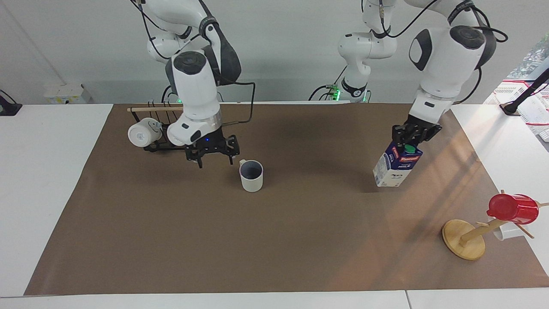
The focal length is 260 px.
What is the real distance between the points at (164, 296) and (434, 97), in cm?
90.1
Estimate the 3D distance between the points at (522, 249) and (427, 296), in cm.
39.3
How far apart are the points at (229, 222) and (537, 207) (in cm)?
84.1
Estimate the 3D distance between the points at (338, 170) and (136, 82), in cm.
157.8
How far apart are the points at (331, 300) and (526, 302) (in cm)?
58.4
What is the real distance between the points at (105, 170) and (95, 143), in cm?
15.7
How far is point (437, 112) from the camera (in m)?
0.599
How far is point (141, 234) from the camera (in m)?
0.879
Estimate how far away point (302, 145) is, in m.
1.106
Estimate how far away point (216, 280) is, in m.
0.798
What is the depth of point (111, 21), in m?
1.507
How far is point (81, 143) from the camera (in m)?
1.090
